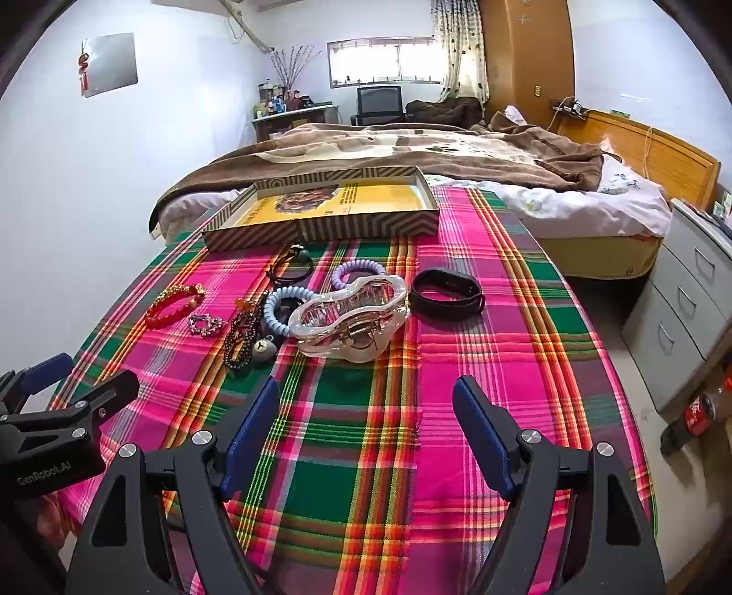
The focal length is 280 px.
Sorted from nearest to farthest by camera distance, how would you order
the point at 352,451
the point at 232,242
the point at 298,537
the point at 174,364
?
the point at 298,537 < the point at 352,451 < the point at 174,364 < the point at 232,242

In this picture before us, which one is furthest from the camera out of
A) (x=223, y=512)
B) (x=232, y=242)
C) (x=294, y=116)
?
(x=294, y=116)

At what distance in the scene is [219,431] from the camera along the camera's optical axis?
0.241 feet

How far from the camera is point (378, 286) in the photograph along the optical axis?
0.699ft

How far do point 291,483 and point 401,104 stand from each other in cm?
291.2

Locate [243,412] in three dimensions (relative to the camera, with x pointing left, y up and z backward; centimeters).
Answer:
(4.0, -3.5, -8.3)

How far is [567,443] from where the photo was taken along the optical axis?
131mm

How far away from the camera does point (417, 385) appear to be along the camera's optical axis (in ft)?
0.60

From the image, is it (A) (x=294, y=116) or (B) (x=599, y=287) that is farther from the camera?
(A) (x=294, y=116)

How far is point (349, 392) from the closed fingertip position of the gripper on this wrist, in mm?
59

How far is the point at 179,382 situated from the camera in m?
0.19

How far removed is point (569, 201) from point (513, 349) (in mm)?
700

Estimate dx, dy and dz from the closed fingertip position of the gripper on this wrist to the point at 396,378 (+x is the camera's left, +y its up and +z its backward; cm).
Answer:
(-2.2, -1.2, -5.8)

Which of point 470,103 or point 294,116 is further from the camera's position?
point 294,116

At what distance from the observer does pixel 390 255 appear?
12.16 inches

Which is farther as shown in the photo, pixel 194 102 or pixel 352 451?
pixel 194 102

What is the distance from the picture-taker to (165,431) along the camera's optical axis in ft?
0.52

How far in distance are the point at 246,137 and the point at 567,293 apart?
267.3 cm

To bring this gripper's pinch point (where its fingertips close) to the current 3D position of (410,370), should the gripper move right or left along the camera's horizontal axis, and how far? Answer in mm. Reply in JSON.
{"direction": "right", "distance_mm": 32}

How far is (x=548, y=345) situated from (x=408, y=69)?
9.940ft

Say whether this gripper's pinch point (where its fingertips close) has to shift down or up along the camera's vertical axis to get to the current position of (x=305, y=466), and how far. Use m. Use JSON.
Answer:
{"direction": "down", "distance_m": 0.057}

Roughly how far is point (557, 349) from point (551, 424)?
2.80 inches

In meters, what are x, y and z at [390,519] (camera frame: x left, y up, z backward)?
(-0.014, -0.112, -0.117)

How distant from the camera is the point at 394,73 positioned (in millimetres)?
2073

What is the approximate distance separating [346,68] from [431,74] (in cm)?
84.9

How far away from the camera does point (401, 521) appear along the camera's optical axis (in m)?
0.12

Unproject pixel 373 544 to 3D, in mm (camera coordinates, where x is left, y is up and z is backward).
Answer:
(-5, -122, -107)
